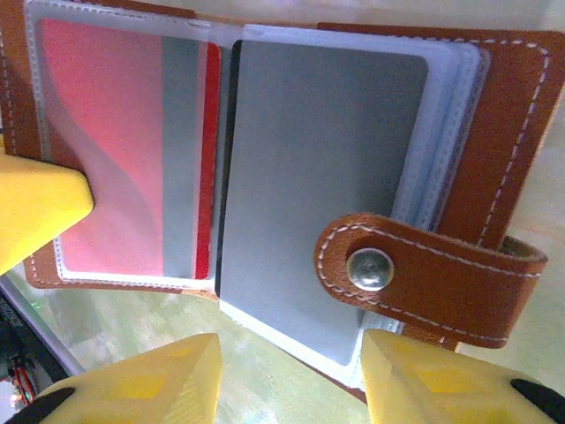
The distance separating the surface at 92,150 and the surface at 11,157 is roughly 2.3 cm.
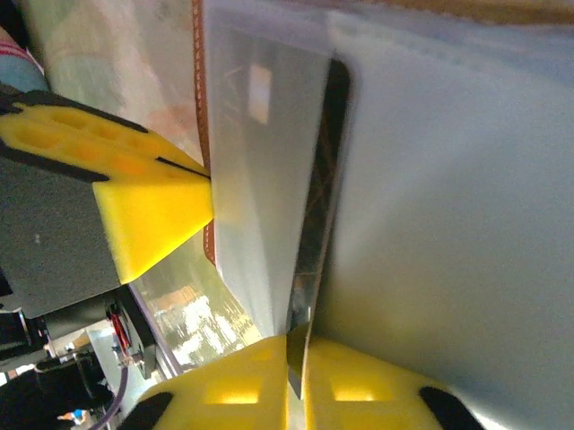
The distance separating the surface at 97,185 and the surface at 125,222 is roughly 1.3 cm.
